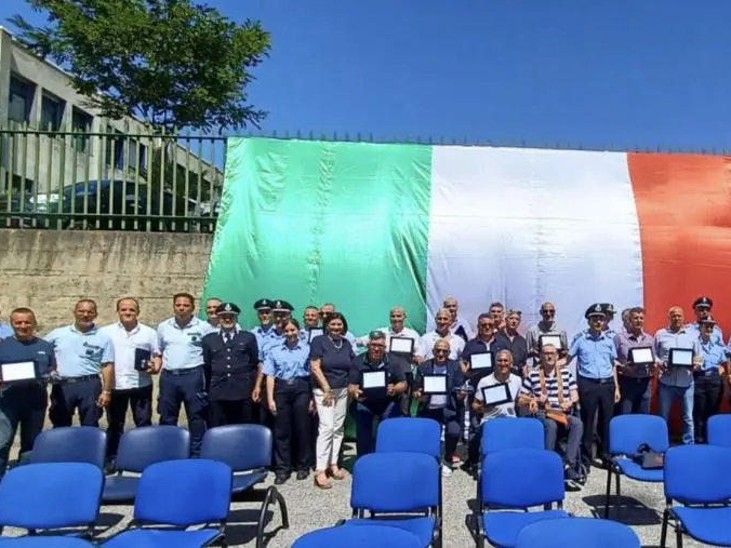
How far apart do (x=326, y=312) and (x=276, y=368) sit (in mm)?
871

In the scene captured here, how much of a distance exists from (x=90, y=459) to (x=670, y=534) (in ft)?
14.3

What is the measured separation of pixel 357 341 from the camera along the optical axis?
7.13 meters

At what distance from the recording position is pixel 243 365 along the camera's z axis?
20.8ft

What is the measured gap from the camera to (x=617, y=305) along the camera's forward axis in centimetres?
750

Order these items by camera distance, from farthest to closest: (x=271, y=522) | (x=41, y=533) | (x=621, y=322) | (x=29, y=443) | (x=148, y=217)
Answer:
(x=148, y=217), (x=621, y=322), (x=29, y=443), (x=271, y=522), (x=41, y=533)

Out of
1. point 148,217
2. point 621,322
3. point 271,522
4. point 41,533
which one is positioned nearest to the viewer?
point 41,533

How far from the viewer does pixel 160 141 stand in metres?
8.85

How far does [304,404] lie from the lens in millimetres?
6268

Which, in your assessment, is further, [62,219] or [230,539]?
[62,219]

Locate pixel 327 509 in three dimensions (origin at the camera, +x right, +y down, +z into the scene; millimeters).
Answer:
(-303, 1943, 5314)

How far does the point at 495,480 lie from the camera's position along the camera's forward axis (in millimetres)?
4110

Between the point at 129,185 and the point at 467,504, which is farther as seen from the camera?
the point at 129,185

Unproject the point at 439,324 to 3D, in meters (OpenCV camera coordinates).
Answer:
(0.83, 0.57, 7.04)

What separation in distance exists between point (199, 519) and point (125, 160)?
5998 mm

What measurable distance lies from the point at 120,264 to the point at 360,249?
3.15m

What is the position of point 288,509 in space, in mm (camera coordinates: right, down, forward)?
(-620, 1937, 5337)

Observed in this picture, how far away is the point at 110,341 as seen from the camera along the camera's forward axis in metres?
6.32

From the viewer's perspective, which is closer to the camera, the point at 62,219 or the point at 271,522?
the point at 271,522

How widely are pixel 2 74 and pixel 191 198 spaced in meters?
20.0

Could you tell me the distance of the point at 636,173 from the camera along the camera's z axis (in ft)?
26.4

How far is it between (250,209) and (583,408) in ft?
15.2

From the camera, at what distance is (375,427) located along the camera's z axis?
6451 mm
